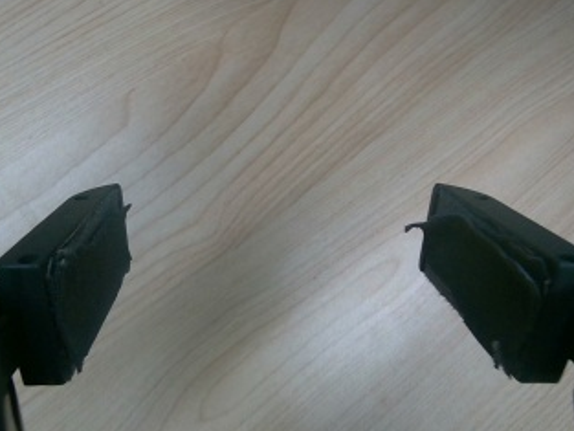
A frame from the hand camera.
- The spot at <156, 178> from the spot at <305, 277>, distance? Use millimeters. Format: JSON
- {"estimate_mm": 76}
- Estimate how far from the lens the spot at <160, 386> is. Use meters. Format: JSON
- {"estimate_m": 0.150}
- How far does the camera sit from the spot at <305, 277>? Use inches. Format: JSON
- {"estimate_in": 6.7}
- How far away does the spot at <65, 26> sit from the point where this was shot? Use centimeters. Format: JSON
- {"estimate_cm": 17.3}
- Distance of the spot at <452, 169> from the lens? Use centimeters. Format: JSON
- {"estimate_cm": 19.5}
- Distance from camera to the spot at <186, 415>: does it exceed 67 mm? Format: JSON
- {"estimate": true}
